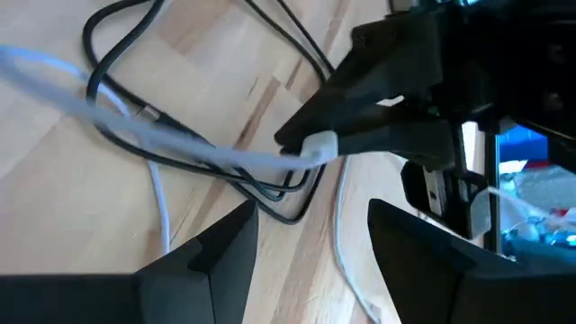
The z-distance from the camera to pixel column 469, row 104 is 138 mm.
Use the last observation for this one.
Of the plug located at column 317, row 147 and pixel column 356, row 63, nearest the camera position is the plug located at column 317, row 147.
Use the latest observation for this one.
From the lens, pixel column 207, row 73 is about 211 mm away.
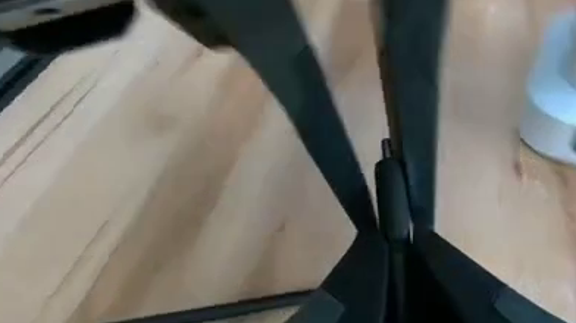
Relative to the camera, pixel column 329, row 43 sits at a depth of 253 mm.
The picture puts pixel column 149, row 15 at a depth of 295 mm.
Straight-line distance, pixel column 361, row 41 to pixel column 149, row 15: 129 mm.
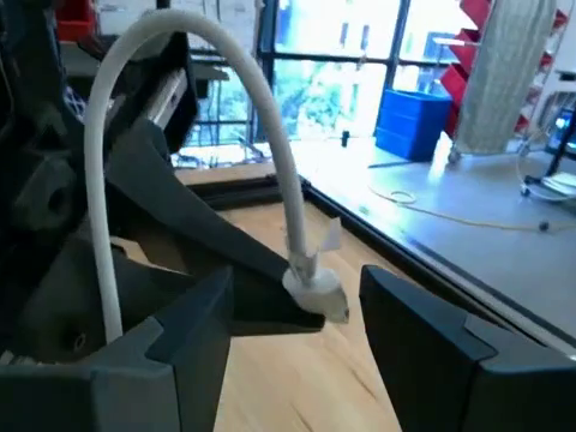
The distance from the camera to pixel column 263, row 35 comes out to 3183 mm.
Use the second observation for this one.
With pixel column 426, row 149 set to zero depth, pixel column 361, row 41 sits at 142 mm.
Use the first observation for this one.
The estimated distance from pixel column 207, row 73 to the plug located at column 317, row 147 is 125 mm.
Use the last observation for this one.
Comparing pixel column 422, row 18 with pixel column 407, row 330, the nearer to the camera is pixel column 407, row 330.
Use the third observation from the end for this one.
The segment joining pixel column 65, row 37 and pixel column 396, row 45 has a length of 171 mm.
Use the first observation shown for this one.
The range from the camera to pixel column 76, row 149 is 152 mm.
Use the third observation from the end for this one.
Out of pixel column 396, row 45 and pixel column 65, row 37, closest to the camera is pixel column 396, row 45.
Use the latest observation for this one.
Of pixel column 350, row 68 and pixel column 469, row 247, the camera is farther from pixel column 350, row 68.
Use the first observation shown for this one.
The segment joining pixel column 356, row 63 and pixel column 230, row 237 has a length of 114 mm.
